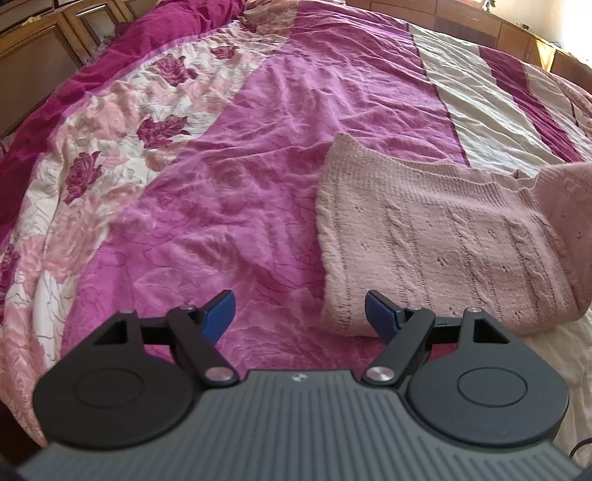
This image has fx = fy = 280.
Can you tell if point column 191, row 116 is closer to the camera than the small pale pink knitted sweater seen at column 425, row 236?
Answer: No.
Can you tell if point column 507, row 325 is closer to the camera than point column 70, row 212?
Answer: Yes.
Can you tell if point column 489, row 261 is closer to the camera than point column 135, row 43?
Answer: Yes.
